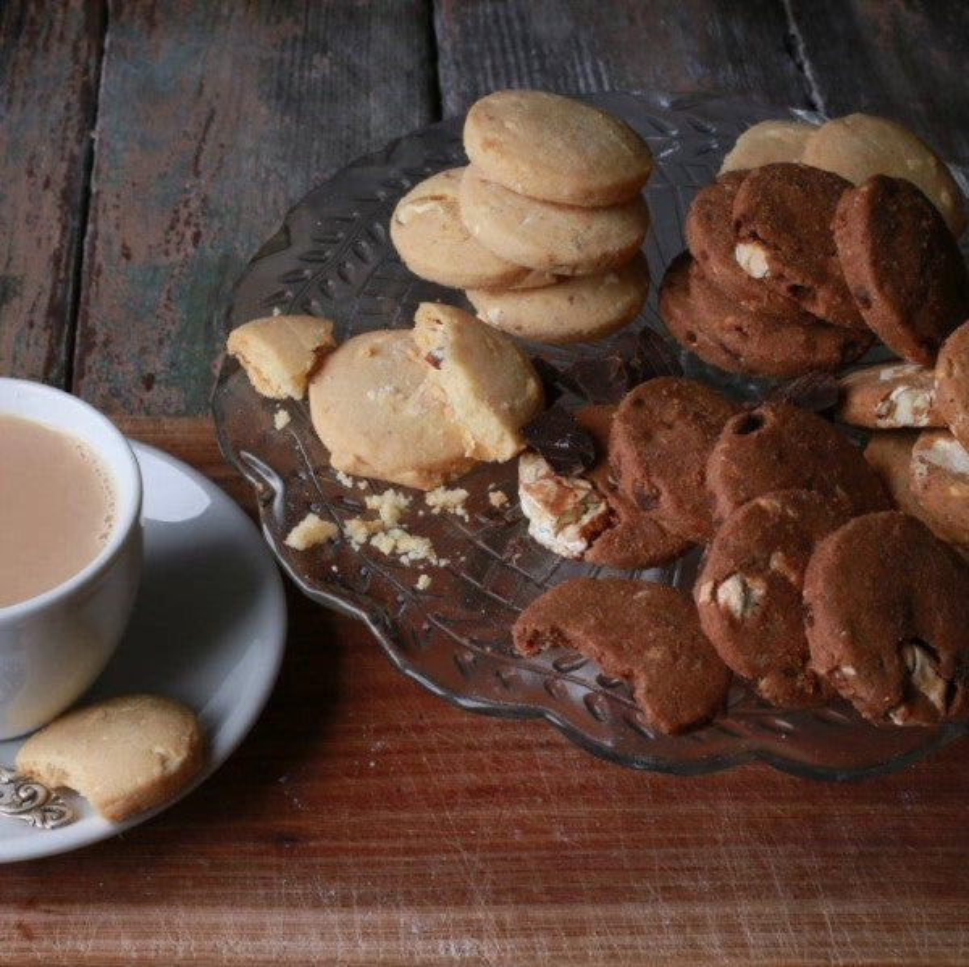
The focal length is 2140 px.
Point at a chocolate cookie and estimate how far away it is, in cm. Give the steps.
Location: (766, 591)
Edges: (761, 696), (772, 493)
Apparent span = sqrt((772 - 761)^2 + (696 - 493)^2) = 203 px
True span ≈ 5.7 cm
Distance from the camera = focal length * true span / apparent span = 2140 * 5.7 / 203 = 60.1 cm
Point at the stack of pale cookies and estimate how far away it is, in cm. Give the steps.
Location: (536, 220)
Edges: (465, 123), (630, 320)
Apparent span = sqrt((630 - 465)^2 + (320 - 123)^2) = 257 px
True span ≈ 8.4 cm
Distance from the camera = focal length * true span / apparent span = 2140 * 8.4 / 257 = 69.9 cm
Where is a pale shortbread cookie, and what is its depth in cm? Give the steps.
Location: (556, 149)
Edges: (465, 123), (648, 173)
Apparent span = sqrt((648 - 465)^2 + (173 - 123)^2) = 190 px
True span ≈ 6.1 cm
Distance from the camera = focal length * true span / apparent span = 2140 * 6.1 / 190 = 68.7 cm
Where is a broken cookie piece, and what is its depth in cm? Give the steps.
Location: (281, 352)
Edges: (239, 362), (333, 339)
Apparent span = sqrt((333 - 239)^2 + (362 - 339)^2) = 97 px
True span ≈ 3.1 cm
Distance from the camera = focal length * true span / apparent span = 2140 * 3.1 / 97 = 68.4 cm
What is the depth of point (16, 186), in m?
0.86
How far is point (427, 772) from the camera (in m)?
0.64
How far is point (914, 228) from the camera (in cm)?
67.1
